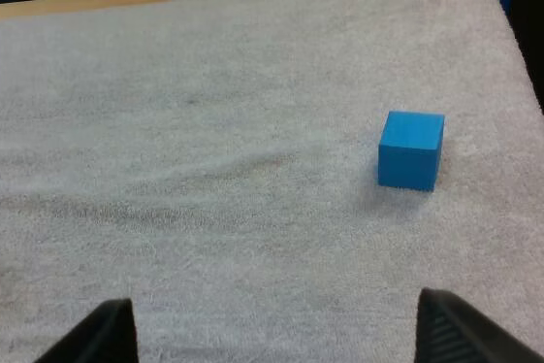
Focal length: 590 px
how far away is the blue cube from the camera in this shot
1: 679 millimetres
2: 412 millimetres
2
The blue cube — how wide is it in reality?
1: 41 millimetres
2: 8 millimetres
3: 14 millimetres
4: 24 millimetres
1
